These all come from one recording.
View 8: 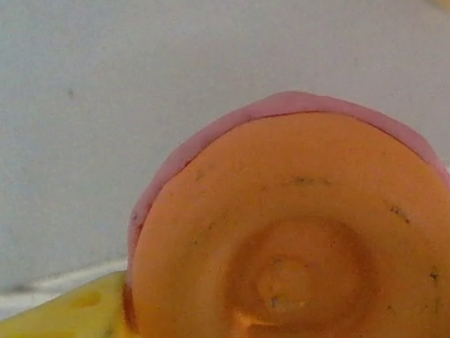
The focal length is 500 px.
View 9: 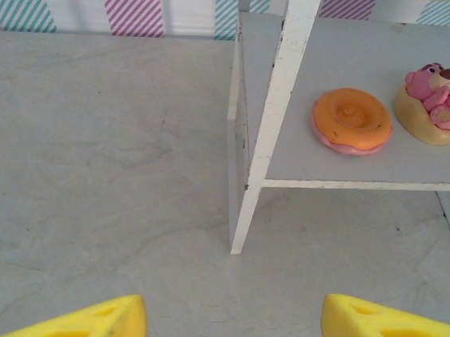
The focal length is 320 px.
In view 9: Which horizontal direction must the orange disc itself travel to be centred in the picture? Left
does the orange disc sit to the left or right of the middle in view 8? Right
